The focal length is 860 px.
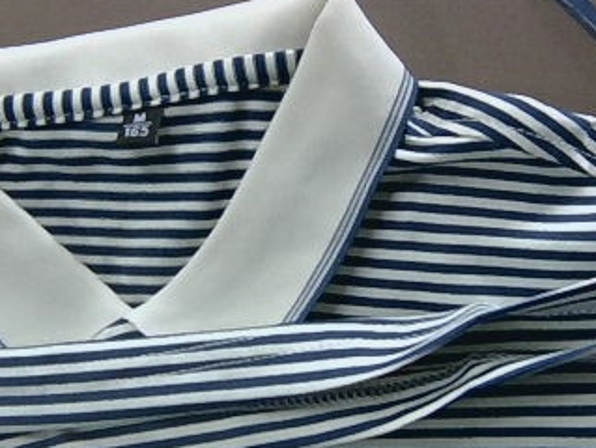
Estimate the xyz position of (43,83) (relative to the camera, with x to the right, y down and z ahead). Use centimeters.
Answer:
(-8.6, -4.8, 30.0)

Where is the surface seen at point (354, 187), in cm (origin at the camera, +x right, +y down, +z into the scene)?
(1.8, -1.1, 26.9)

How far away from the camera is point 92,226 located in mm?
295

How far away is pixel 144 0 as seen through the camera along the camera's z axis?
30.2 cm

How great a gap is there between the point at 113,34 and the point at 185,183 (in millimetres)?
57

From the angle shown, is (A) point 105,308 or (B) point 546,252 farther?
(A) point 105,308

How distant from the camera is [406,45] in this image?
279 mm

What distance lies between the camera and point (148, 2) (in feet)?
0.990

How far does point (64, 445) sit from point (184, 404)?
4.4cm

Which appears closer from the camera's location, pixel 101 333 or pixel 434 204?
pixel 434 204

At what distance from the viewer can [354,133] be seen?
10.61 inches

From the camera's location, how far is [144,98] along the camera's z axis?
29.0 cm

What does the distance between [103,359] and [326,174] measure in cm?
9.2

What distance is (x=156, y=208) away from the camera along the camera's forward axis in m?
0.290

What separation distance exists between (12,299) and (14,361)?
0.023m

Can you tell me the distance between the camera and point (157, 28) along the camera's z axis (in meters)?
0.292

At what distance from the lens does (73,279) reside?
0.292 metres

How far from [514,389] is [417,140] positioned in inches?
3.20

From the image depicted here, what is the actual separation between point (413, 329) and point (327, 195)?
0.050 meters

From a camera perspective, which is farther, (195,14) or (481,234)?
(195,14)

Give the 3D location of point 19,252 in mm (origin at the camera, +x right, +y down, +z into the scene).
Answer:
(-93, 10, 297)
